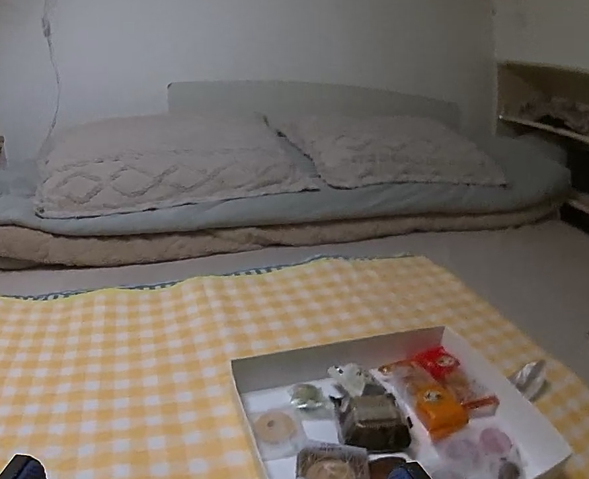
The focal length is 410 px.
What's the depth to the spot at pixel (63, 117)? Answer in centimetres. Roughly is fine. Looks like 113 centimetres.
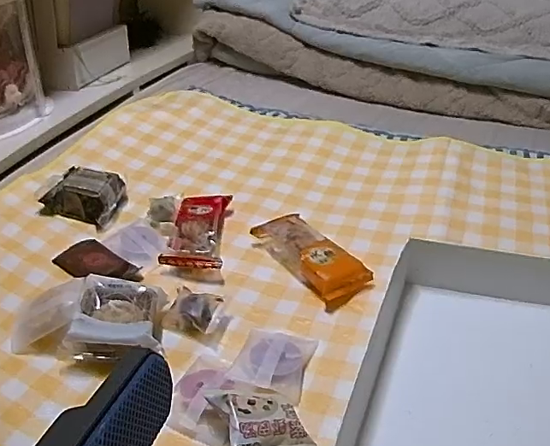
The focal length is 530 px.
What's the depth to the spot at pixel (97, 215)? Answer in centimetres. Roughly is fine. Looks like 54 centimetres.
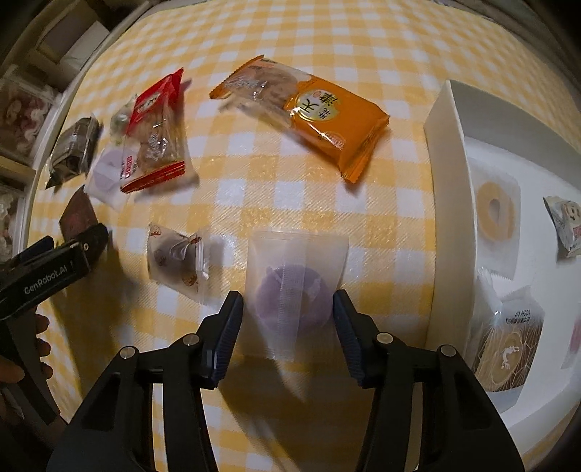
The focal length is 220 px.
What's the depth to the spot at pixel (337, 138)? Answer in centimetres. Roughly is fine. Looks like 11 centimetres.
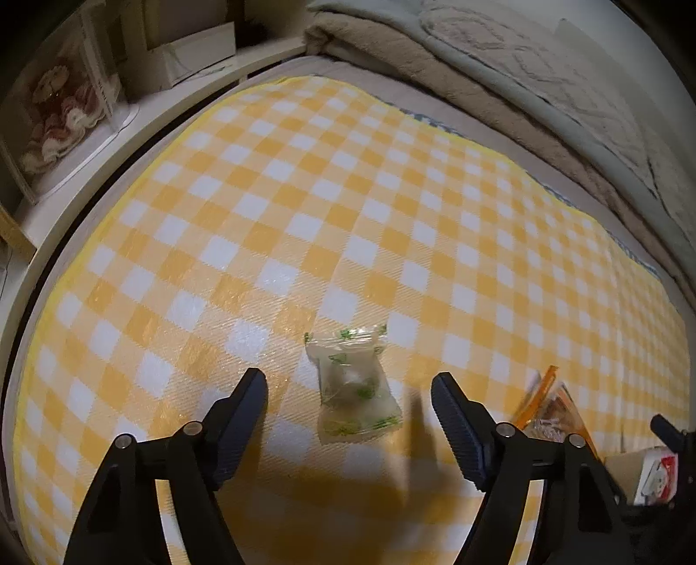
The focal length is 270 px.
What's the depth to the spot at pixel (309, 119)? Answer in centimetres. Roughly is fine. Looks like 20 centimetres.
